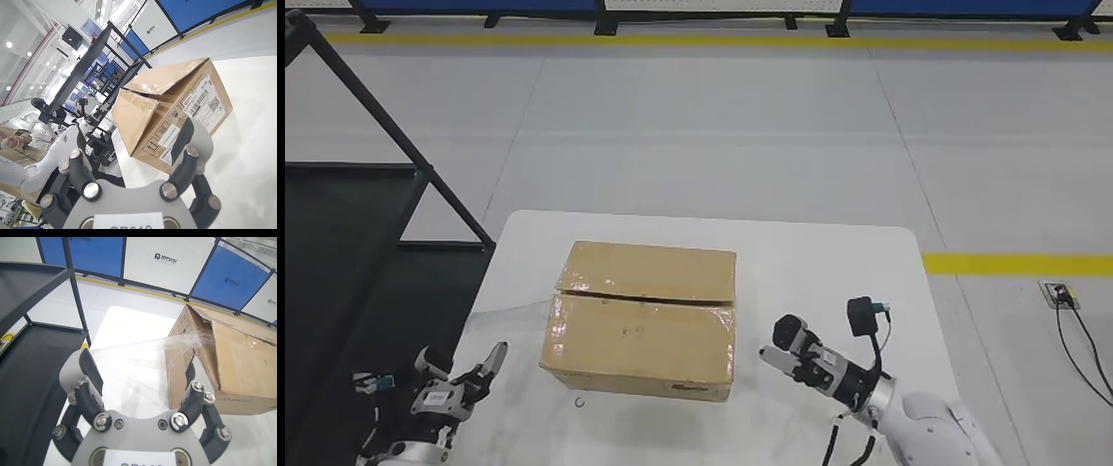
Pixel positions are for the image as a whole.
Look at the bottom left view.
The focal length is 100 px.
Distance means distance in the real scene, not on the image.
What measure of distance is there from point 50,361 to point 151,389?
0.556m

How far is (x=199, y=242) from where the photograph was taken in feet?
5.074

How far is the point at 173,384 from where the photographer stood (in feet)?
0.852

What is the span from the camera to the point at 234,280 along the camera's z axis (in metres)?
1.948

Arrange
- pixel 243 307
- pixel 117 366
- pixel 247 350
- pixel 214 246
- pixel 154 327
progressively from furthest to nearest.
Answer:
pixel 243 307
pixel 214 246
pixel 154 327
pixel 117 366
pixel 247 350

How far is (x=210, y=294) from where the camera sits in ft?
7.286

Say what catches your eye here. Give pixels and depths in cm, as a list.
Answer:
- rack (32, 345): 53.9 cm
- box (238, 367): 15.3 cm
- table (130, 324): 43.1 cm

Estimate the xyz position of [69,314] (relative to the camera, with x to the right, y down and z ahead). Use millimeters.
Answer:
(-923, -472, 1289)

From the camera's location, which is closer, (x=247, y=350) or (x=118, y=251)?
(x=247, y=350)

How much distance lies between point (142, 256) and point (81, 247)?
3.423 ft

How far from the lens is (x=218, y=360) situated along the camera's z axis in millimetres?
149

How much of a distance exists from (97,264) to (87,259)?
0.633ft

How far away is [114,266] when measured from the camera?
185.3 centimetres

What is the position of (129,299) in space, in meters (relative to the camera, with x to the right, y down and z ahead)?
(-0.211, -0.924, 1.834)

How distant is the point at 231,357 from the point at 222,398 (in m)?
0.066

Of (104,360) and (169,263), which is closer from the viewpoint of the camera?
(104,360)

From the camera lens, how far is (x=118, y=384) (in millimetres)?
275

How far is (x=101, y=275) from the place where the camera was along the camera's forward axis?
197.6 centimetres
